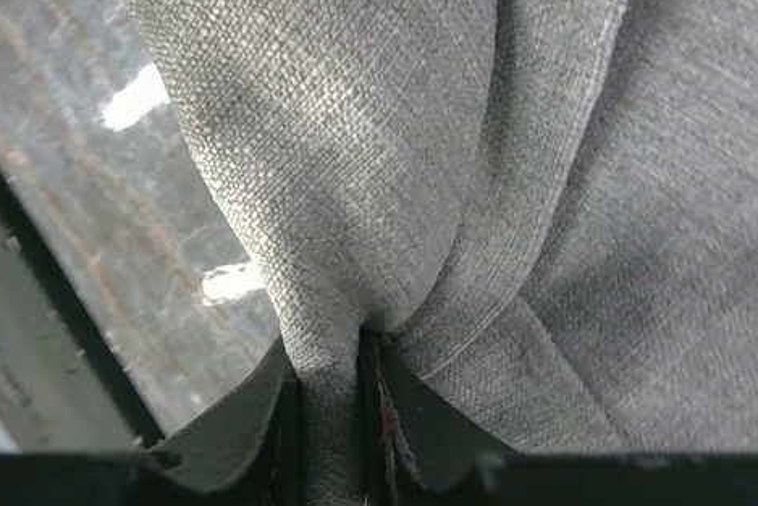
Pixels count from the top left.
The gap from the gripper tips to the cloth at 524,118 is around 6.8 cm.
